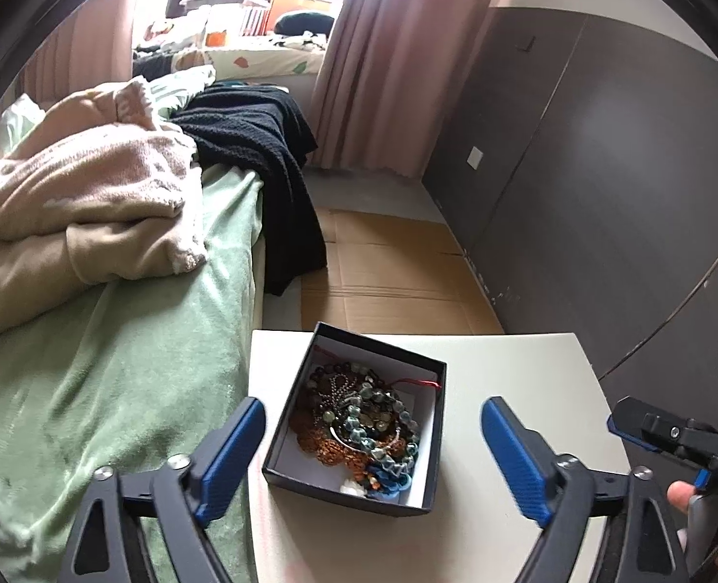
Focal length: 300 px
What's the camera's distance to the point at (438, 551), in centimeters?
15.9 cm
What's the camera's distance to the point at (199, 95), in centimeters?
73.2 cm
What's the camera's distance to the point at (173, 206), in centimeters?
28.7 cm
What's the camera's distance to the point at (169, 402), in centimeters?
19.5 cm
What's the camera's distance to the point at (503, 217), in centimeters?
100.4 cm
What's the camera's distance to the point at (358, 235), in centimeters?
117.0 cm
